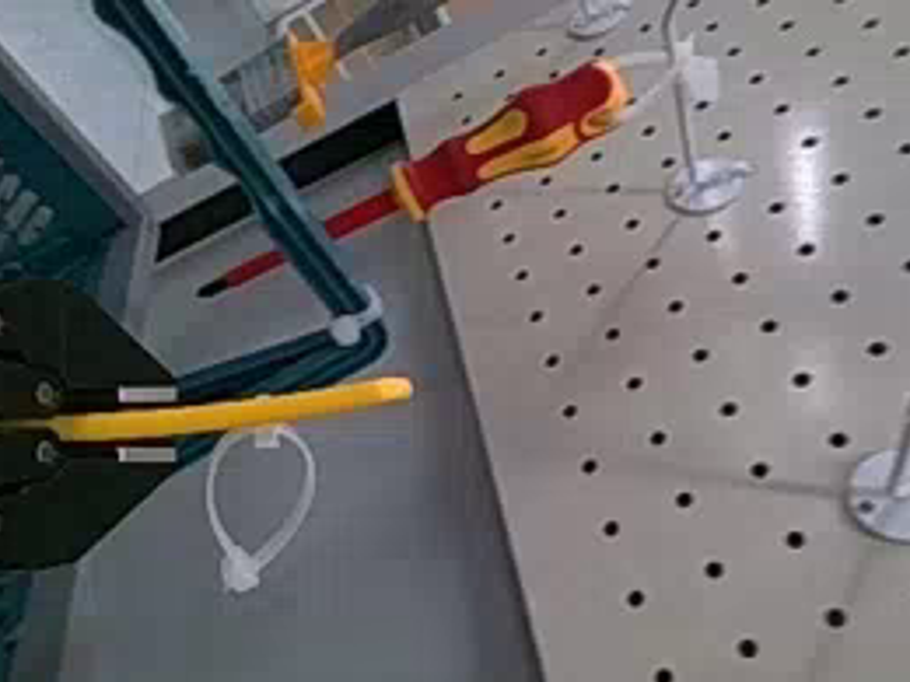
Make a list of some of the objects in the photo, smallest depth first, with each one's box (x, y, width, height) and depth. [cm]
1. white zip tie: [329, 283, 56, 63], 23.2 cm
2. red yellow screwdriver: [200, 59, 430, 238], 29.4 cm
3. white zip tie: [609, 35, 112, 87], 29.7 cm
4. metal pegboard hook: [662, 0, 90, 217], 35.2 cm

